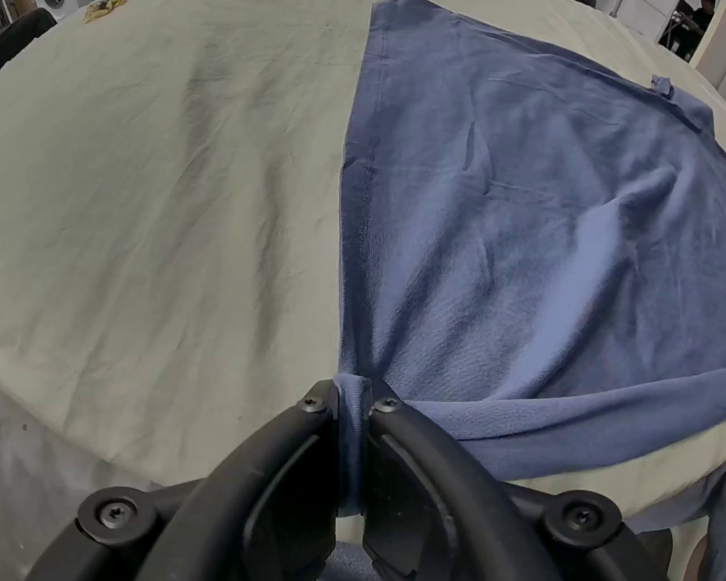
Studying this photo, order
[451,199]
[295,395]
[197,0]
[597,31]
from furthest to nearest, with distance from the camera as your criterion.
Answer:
[597,31], [197,0], [451,199], [295,395]

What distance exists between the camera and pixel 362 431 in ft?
0.311

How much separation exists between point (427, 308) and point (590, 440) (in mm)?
108

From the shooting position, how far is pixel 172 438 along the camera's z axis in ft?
0.388

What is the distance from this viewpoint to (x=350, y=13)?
0.942 feet

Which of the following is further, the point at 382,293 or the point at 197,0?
the point at 197,0

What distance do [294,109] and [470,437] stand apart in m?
0.224

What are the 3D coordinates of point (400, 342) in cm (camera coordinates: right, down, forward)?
(1.6, 2.3, 14.0)

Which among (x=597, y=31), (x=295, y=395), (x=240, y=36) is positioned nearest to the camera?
(x=295, y=395)

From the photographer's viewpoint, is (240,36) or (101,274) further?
(240,36)

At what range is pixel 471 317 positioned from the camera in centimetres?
14.8

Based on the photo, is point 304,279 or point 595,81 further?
point 595,81

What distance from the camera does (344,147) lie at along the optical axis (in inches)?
7.38

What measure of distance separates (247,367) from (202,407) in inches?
1.11

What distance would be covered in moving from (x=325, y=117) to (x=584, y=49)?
1.731 ft

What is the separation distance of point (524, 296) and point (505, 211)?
54 millimetres

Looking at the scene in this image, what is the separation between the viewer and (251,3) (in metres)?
0.294

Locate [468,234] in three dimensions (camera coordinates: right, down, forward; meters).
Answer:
(0.057, -0.029, 0.167)

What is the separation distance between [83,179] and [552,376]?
0.314 m

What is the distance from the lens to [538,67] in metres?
0.258

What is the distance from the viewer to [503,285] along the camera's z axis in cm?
15.9

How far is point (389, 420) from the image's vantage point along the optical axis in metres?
0.085

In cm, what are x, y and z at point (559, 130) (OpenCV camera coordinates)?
(16.8, -12.8, 21.5)
